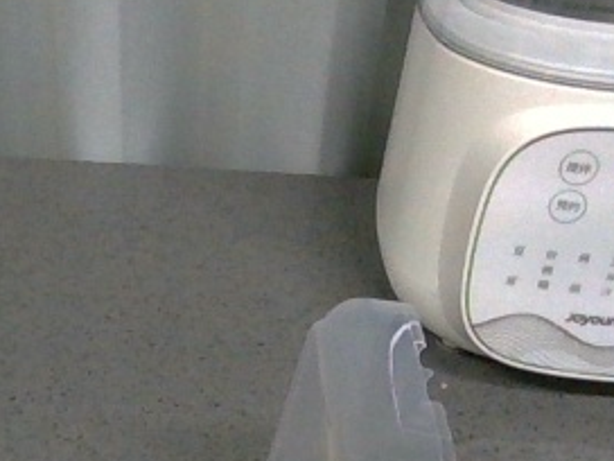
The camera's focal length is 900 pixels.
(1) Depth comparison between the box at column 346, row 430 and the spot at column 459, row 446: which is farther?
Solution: spot at column 459, row 446
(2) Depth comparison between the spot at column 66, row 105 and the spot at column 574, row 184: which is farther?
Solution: spot at column 66, row 105
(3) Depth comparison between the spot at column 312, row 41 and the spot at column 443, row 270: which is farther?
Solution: spot at column 312, row 41
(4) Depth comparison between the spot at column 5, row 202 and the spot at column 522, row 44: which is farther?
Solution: spot at column 5, row 202
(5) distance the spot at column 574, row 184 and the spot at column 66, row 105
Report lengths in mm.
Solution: 406
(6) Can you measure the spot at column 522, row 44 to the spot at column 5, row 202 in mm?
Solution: 373
